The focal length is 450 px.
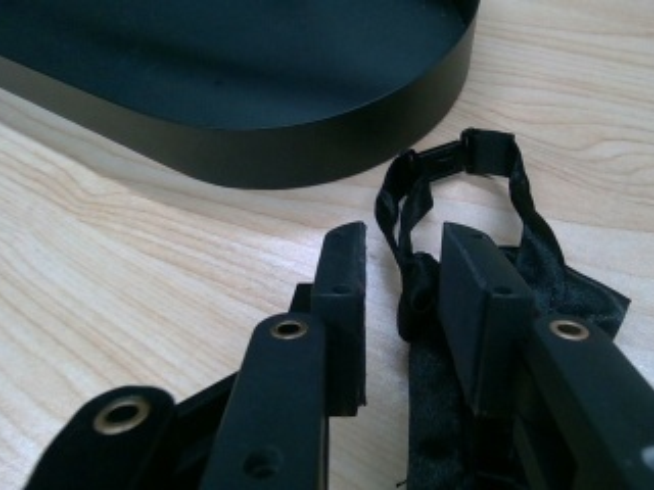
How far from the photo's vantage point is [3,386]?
0.447ft

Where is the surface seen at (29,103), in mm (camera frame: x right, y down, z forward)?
(-127, -61, 202)

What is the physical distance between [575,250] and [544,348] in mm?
82

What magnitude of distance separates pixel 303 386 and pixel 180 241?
4.19 inches

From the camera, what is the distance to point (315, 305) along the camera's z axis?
7.6cm

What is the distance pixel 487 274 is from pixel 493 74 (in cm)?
12.9

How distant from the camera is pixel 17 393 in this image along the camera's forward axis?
0.135m

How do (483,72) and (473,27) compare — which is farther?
(483,72)

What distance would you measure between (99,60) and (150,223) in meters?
0.101

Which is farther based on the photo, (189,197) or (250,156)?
(189,197)

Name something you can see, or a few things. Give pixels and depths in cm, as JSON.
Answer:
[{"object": "black strap", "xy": [466, 194], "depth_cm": 14.7}, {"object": "oval tray", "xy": [272, 154], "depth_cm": 14.2}]

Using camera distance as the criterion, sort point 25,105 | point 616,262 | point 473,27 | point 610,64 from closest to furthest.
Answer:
point 616,262 < point 473,27 < point 610,64 < point 25,105

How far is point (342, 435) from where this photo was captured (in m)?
0.115

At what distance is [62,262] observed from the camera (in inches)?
6.15

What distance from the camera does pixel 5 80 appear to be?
195mm

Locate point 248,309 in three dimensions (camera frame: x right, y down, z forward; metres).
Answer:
(-0.023, 0.020, 0.138)

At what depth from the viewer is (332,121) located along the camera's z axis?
0.132 meters

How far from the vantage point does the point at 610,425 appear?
0.048m
